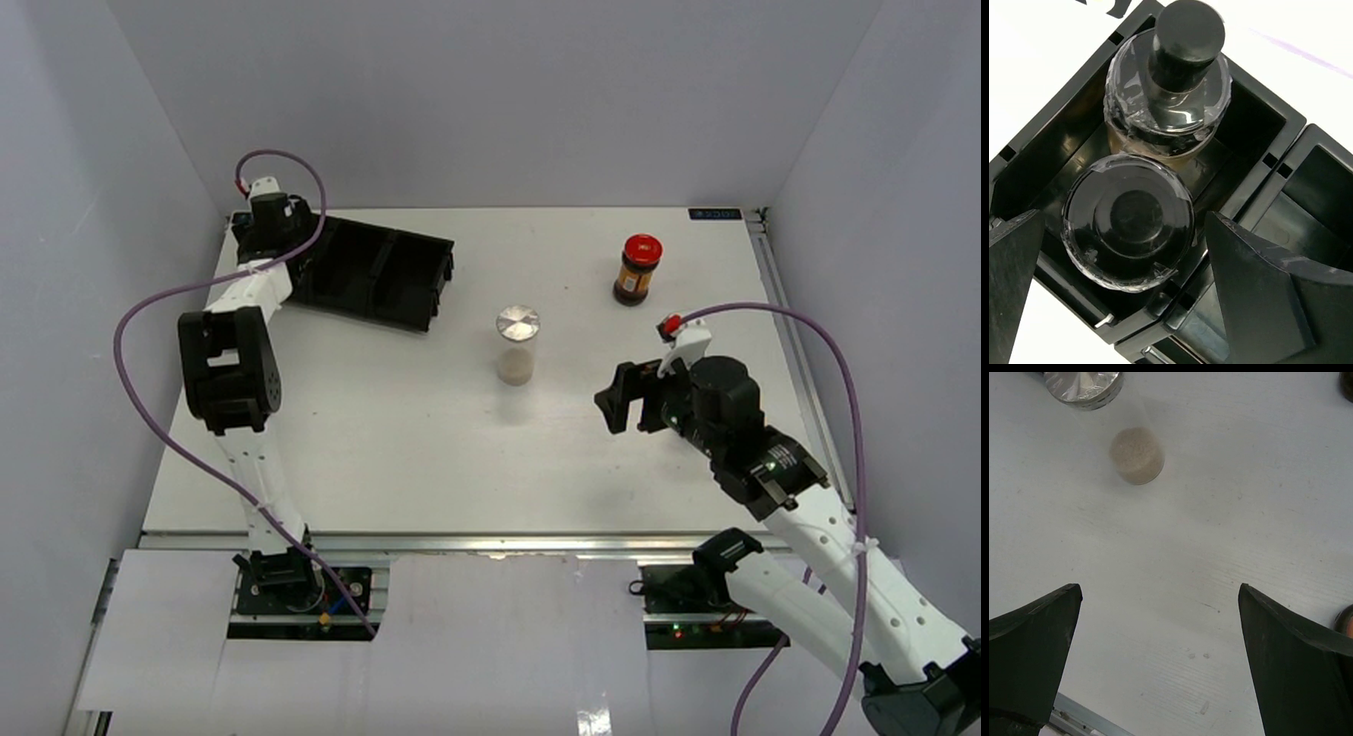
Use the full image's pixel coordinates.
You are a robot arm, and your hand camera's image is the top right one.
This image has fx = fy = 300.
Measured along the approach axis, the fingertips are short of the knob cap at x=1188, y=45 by 2 cm.
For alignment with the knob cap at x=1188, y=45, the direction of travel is right.
